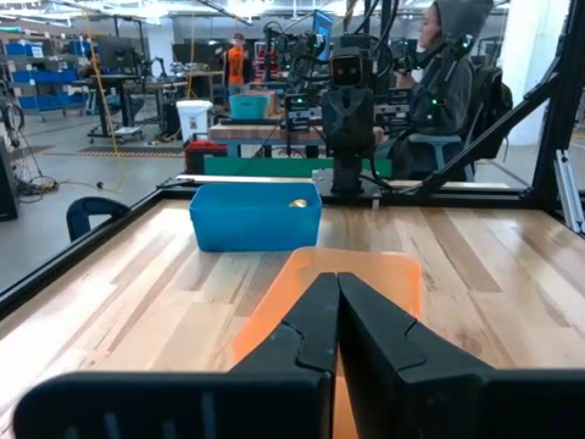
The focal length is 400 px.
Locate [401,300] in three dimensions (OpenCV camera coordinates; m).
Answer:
(0.102, 0.076, 0.366)

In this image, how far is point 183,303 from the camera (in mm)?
444

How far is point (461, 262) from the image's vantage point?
0.525 m

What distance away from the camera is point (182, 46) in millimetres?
5128

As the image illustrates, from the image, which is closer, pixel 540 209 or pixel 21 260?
pixel 540 209

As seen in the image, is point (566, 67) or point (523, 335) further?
point (566, 67)

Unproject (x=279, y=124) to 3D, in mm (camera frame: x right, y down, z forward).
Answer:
(-58, -434, 1821)

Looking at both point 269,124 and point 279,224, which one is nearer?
point 279,224

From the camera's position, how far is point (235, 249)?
56.5 centimetres

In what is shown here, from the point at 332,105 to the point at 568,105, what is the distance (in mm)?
413

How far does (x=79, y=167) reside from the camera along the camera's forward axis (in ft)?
15.310

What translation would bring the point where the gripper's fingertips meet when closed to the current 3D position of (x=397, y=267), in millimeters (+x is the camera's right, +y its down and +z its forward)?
(92, 28, 281)

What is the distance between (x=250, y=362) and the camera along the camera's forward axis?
6.0 cm

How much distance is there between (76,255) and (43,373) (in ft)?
0.757

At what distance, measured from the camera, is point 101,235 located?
59.9 cm

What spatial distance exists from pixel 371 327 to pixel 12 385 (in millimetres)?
375

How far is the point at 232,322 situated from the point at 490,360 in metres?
0.249

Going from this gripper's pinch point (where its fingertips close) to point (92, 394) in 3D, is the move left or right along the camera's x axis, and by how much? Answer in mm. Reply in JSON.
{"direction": "left", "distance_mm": 31}

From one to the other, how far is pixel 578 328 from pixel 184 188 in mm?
683

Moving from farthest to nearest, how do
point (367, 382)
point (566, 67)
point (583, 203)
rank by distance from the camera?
point (583, 203)
point (566, 67)
point (367, 382)

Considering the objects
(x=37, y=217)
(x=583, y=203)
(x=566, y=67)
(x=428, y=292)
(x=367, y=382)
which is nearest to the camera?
(x=367, y=382)

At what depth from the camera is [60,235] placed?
2.870m

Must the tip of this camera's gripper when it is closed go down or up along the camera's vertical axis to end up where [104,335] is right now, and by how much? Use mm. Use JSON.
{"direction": "down", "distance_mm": 95}

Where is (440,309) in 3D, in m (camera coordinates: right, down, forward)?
(0.161, 0.097, 0.423)

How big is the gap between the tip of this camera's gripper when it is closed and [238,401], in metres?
0.076

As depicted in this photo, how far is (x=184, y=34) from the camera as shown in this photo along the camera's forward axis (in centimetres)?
512.9

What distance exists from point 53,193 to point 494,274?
415.9 cm
